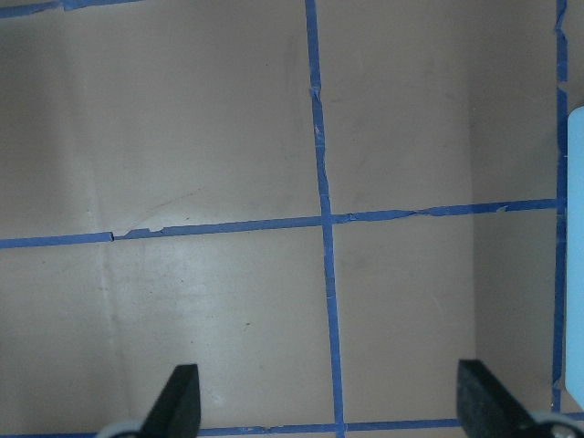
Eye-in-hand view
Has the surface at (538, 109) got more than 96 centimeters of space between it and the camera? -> Nope.
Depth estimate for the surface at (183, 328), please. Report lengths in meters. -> Around 0.472 meters.
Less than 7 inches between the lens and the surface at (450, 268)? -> Nope.
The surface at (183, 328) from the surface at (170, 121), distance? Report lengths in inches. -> Around 8.9 inches.
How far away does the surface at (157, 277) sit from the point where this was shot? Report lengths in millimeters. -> Around 464 millimeters.
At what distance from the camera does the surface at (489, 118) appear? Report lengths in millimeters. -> Around 416 millimeters.
